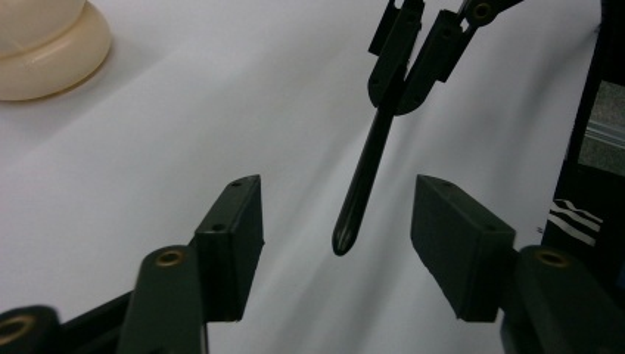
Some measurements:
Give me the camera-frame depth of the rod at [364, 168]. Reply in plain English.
The estimated depth of the rod at [364, 168] from the camera is 0.123 meters.
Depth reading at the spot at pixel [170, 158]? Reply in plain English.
The spot at pixel [170, 158] appears at a camera distance of 0.190 meters.
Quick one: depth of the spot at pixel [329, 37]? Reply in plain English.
The picture puts the spot at pixel [329, 37] at a depth of 0.258 meters.
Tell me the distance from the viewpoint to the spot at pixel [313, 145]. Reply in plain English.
The spot at pixel [313, 145] is at a depth of 0.195 meters.
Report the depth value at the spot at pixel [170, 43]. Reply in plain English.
The range from the camera to the spot at pixel [170, 43] is 0.255 meters.
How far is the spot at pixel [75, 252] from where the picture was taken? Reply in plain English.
The distance between the lens and the spot at pixel [75, 252] is 0.158 meters.
